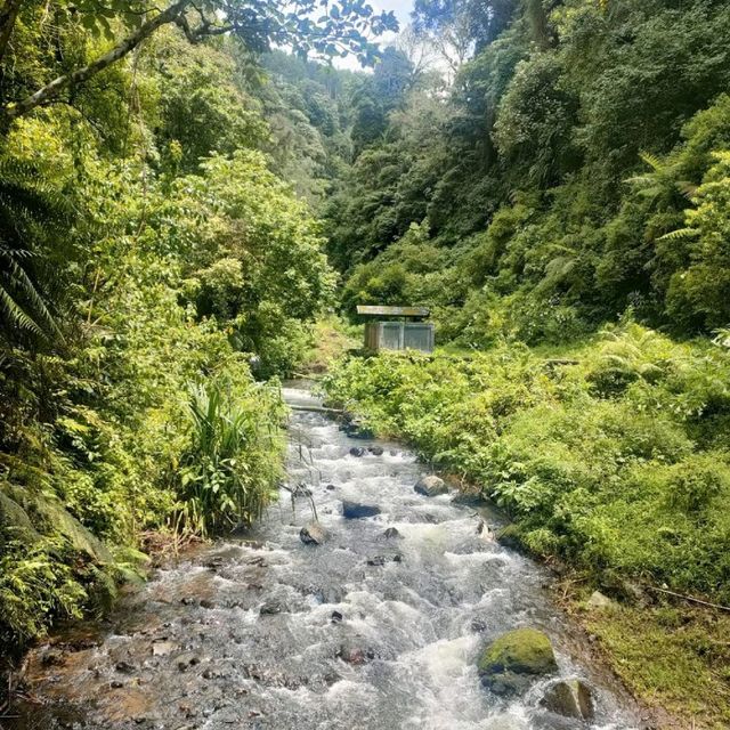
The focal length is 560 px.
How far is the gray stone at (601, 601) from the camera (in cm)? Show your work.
Edges: (586, 603), (613, 603)
Physical span ≈ 26.5 cm
Span in pixels = 613 − 586 = 27 px
Distance from the camera = focal length × physical span ÷ span in pixels = 560 × 26.5 ÷ 27 = 549.6 cm
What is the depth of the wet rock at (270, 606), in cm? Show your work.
Edges: (259, 608), (285, 606)
Physical span ≈ 25.3 cm
Span in pixels = √((285 − 259)² + (608 − 606)²) = 26 px
Distance from the camera = focal length × physical span ÷ span in pixels = 560 × 25.3 ÷ 26 = 544.9 cm
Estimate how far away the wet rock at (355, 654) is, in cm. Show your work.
Edges: (337, 652), (374, 658)
Physical span ≈ 32.5 cm
Span in pixels = √((374 − 337)² + (658 − 652)²) = 37 px
Distance from the camera = focal length × physical span ÷ span in pixels = 560 × 32.5 ÷ 37 = 491.9 cm
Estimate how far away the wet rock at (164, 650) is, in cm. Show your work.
Edges: (152, 648), (175, 648)
Physical span ≈ 19.8 cm
Span in pixels = 175 − 152 = 23 px
Distance from the camera = focal length × physical span ÷ span in pixels = 560 × 19.8 ÷ 23 = 482.1 cm
